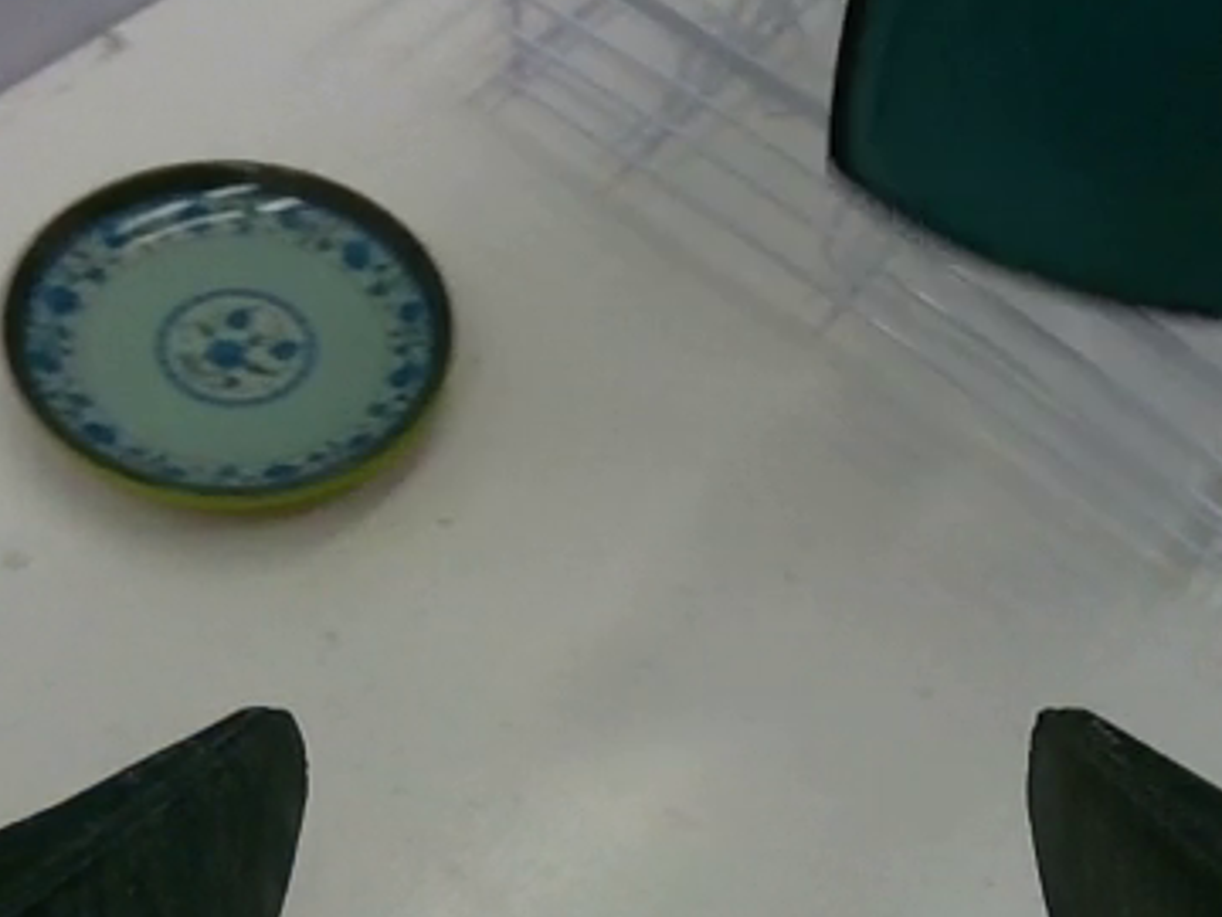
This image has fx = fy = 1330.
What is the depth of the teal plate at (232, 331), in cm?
44.0
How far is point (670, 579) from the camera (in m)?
0.48
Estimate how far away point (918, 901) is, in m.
0.45
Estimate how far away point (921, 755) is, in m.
0.47
